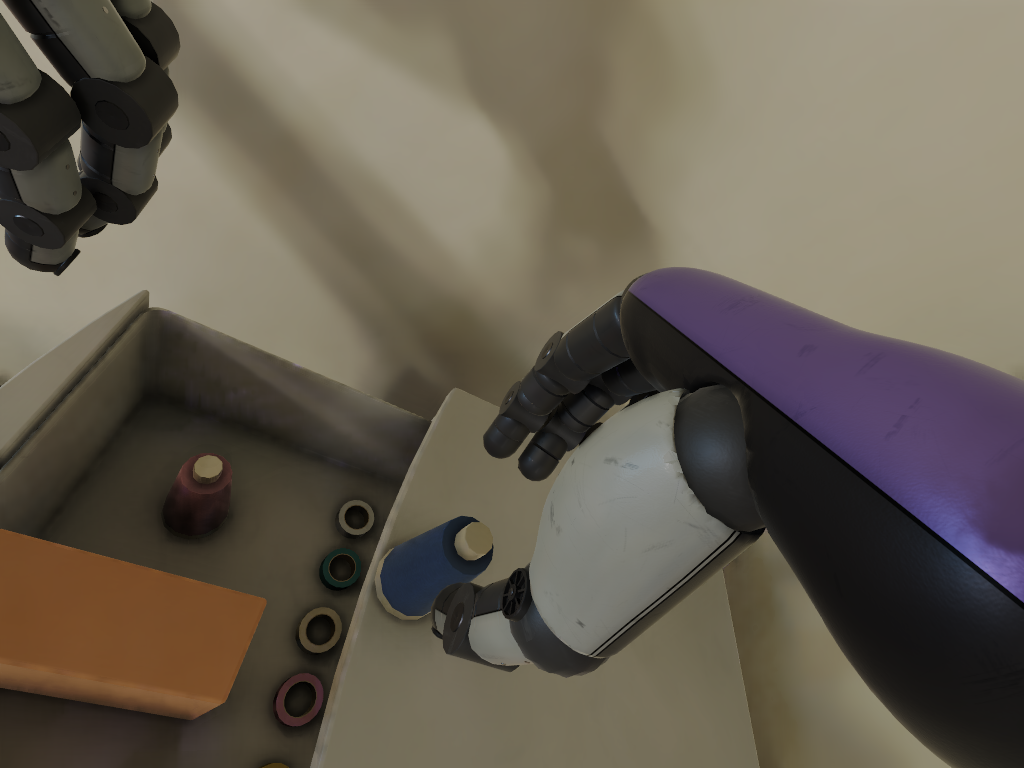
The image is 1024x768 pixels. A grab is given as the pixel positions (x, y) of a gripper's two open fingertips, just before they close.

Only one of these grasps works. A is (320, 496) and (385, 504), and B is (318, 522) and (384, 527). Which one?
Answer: B

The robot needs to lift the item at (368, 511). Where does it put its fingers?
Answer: [[333, 503], [372, 539]]

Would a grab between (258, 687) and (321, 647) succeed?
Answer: No

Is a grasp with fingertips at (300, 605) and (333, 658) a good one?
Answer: Yes

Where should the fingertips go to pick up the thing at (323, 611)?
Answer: [[303, 604], [330, 660]]

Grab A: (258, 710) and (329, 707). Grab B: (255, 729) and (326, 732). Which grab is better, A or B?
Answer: A

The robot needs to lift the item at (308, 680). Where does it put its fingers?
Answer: [[293, 662], [299, 739]]

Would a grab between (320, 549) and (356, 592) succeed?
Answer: Yes

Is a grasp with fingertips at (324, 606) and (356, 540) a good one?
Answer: No

